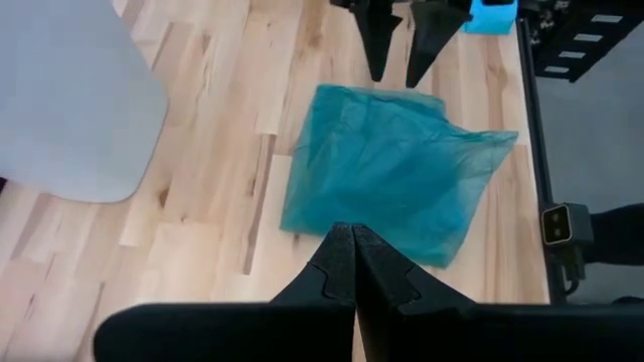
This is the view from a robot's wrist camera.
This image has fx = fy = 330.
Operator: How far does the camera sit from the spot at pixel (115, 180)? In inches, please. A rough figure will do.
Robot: roughly 16 inches
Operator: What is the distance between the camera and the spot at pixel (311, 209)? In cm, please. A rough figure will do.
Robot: roughly 40 centimeters
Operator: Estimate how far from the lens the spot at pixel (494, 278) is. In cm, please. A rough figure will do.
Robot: roughly 40 centimeters
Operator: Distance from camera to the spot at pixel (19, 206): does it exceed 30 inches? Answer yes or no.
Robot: no
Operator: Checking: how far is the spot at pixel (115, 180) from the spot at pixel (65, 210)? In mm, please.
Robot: roughly 90 millimeters
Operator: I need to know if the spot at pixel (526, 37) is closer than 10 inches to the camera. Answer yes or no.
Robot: no
